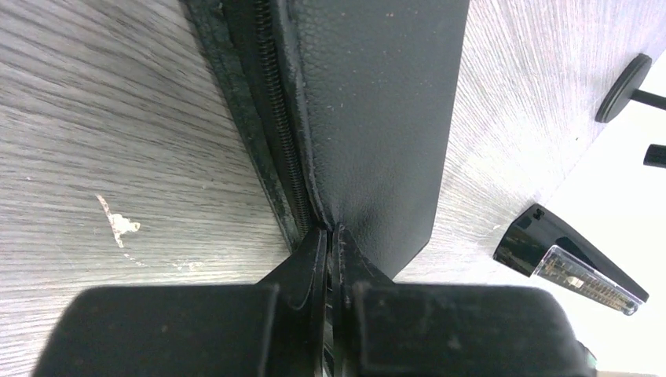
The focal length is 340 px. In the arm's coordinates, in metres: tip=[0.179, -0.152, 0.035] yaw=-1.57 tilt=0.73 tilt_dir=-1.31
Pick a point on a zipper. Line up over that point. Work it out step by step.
Zipper: pixel (267, 45)
Spot straight below the gripper: (299, 209)
Offset right in the image ≈ -0.009 m
Offset up in the image ≈ 0.077 m
Image right, in the arm's axes = (cos(yaw), sin(yaw)) = (cos(-1.57), sin(-1.57)) = (0.001, -1.000)
Image up, in the arm's axes = (-sin(yaw), cos(yaw)) = (1.000, 0.001)
Move = offset right × image right + offset up × image up = -0.009 × (0.001, -1.000) + 0.077 × (1.000, 0.001) = (0.077, 0.009) m
New position = tip + move = (0.179, -0.152) + (0.077, 0.009) = (0.256, -0.143) m
Length of the move = √(0.077² + 0.009²) = 0.078 m
Lined up before moving (within 0.02 m)? 0.078 ≥ 0.02, so no
